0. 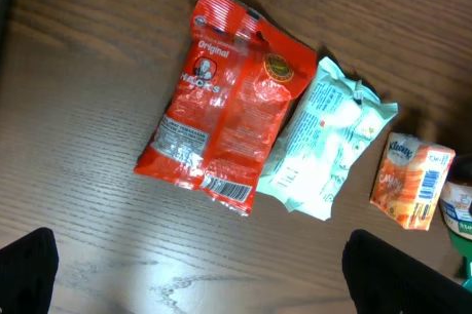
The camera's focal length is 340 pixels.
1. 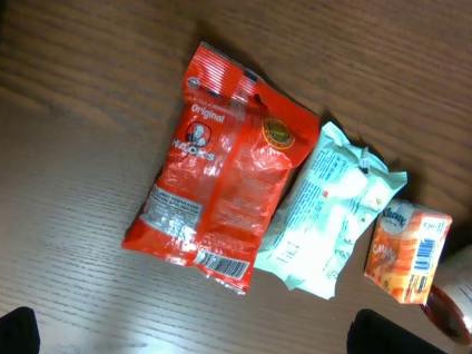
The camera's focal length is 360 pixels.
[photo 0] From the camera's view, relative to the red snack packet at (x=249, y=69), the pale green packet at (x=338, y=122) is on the right.
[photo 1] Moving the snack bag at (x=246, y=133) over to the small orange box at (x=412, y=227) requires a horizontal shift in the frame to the right.
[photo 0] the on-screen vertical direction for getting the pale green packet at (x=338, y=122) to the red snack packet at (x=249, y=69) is up
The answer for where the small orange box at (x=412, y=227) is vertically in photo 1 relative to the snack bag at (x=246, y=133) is down.
